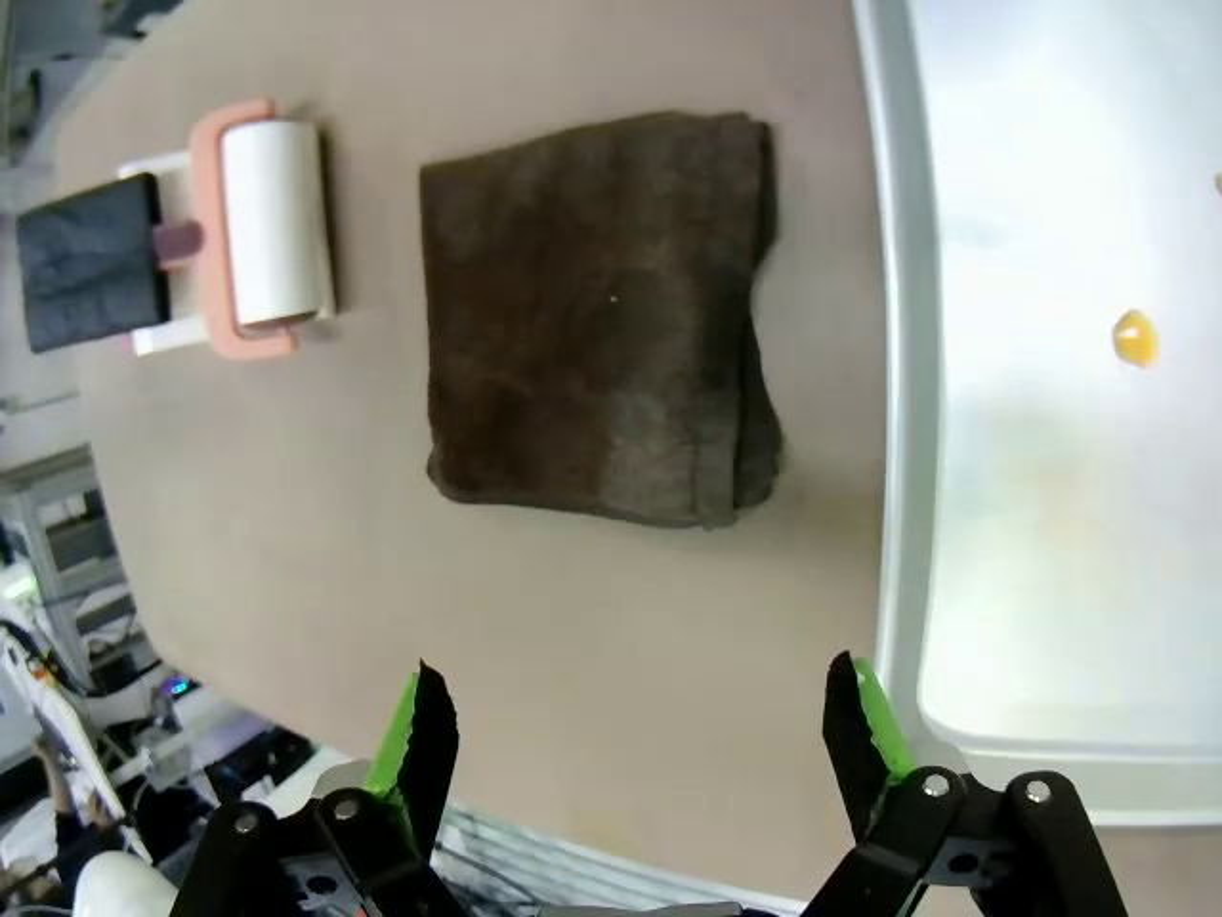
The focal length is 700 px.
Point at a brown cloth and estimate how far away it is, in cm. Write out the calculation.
Location: (596, 253)
Edges: (595, 126), (606, 514)
Size in pixels = sqrt((606 - 595)^2 + (514 - 126)^2) = 388 px
True size: about 15.8 cm
Depth = focal length * true size / size in pixels = 700 * 15.8 / 388 = 28.5 cm
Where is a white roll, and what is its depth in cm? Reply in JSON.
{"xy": [270, 157], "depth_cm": 29.5}
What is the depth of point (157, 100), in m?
0.400
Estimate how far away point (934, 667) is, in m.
0.251
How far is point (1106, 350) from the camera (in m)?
0.193
